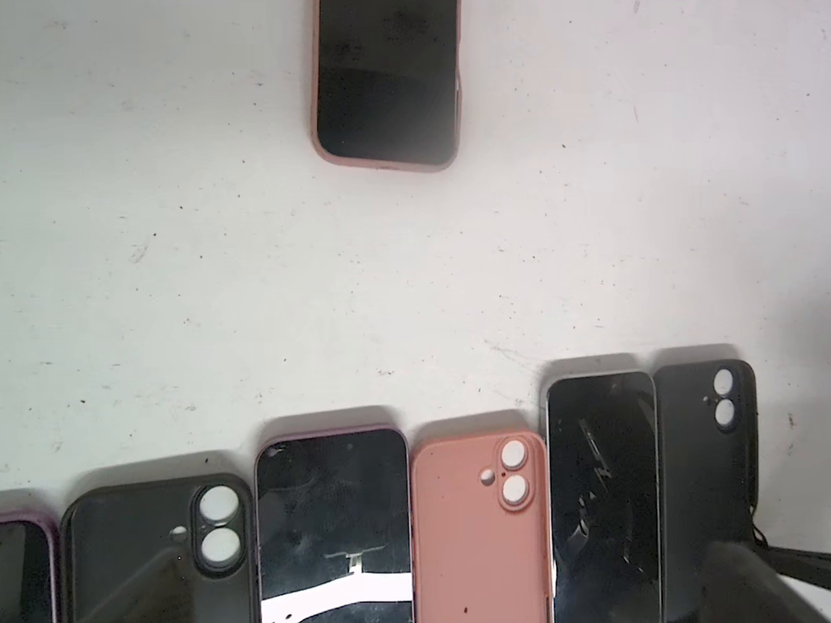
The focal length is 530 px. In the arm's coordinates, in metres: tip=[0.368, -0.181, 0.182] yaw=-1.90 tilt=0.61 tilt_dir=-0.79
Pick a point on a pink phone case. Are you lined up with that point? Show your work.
Pink phone case: at (316, 23)
Where the gripper would land, going straight down: (342, 418)
Error right in the picture ≈ -0.017 m
Error up in the picture ≈ 0.178 m
Picture right, in the arm's axes = (cos(yaw), sin(yaw)) = (cos(-1.90), sin(-1.90)) = (-0.323, -0.946)
Picture up, in the arm's axes = (-sin(yaw), cos(yaw)) = (0.946, -0.323)
Move = error right × picture right + error up × picture up = -0.017 × (-0.323, -0.946) + 0.178 × (0.946, -0.323) = (0.174, -0.041) m
New position = tip + move = (0.368, -0.181) + (0.174, -0.041) = (0.542, -0.222) m
Length of the move = √(0.174² + (-0.041)²) = 0.179 m
Lined up (within 0.02 m)? 0.179 ≥ 0.02, so no
